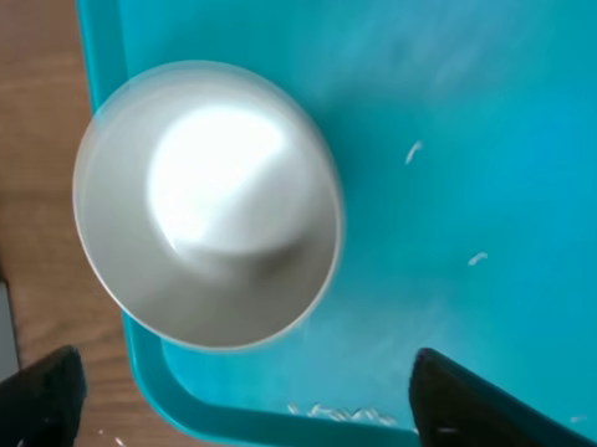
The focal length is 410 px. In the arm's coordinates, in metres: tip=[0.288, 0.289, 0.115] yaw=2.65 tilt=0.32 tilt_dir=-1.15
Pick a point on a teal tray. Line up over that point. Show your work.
Teal tray: pixel (501, 81)
Spot straight below the gripper: (302, 244)
Gap right in the picture ≈ 0.080 m
Gap up in the picture ≈ 0.076 m
Picture right, in the arm's axes = (cos(yaw), sin(yaw)) = (cos(2.65), sin(2.65)) = (-0.882, 0.472)
Picture up, in the arm's axes = (-sin(yaw), cos(yaw)) = (-0.472, -0.882)
Move = gap right * picture right + gap up * picture up = 0.080 * (-0.882, 0.472) + 0.076 * (-0.472, -0.882) = (-0.106, -0.029) m
New position = tip + move = (0.288, 0.289) + (-0.106, -0.029) = (0.182, 0.260) m
Length of the move = sqrt((-0.106)^2 + (-0.029)^2) = 0.110 m
Lined up already (within 0.02 m)? 0.110 >= 0.02, so no
